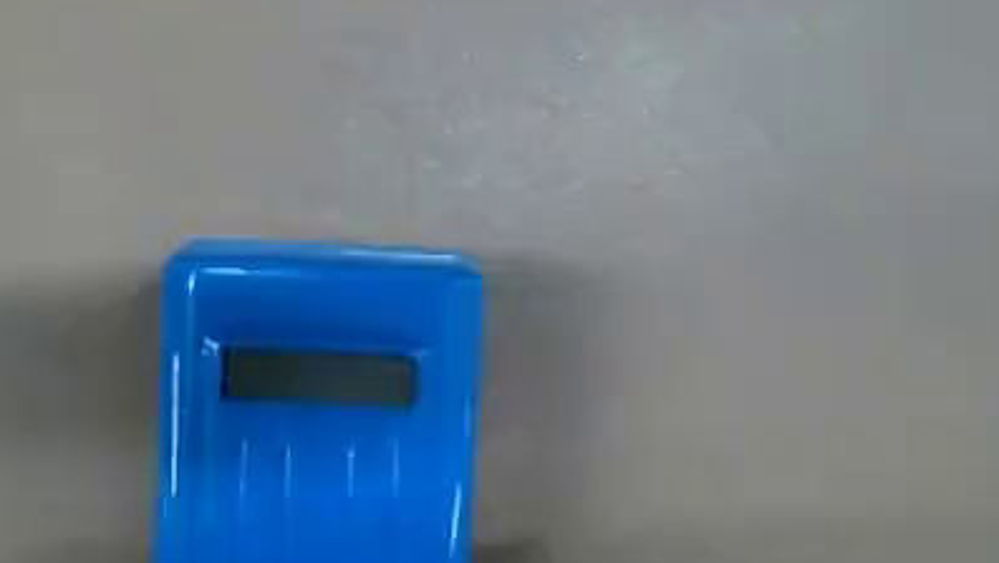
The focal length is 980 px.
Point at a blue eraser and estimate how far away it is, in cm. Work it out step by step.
Location: (321, 367)
Edges: (154, 548), (467, 561)
Apparent size = √((467 − 154)² + (561 − 548)²) = 313 px
Physical size ≈ 4.9 cm
Distance from the camera = focal length × physical size ÷ apparent size = 980 × 4.9 ÷ 313 = 15.3 cm
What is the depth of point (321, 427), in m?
0.15
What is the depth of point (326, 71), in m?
0.18
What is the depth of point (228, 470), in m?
0.15
